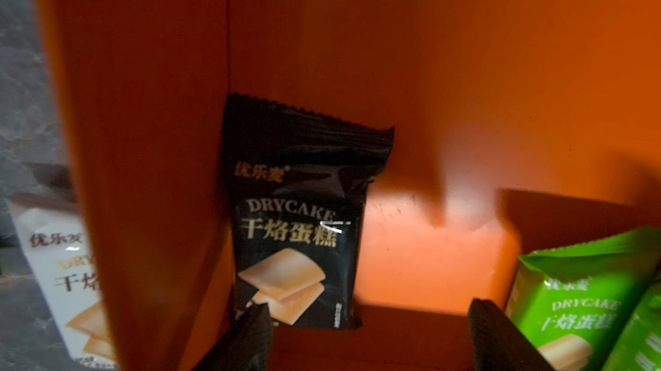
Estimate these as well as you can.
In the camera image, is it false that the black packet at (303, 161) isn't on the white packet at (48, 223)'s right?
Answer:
yes
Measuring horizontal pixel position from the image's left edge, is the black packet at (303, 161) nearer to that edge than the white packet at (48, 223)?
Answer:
no
